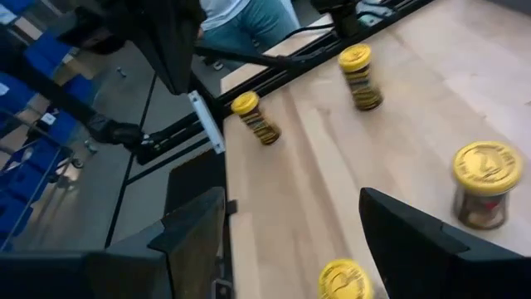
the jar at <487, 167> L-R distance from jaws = Right 182 mm
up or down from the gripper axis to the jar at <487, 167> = Down
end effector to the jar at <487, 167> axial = 117 mm
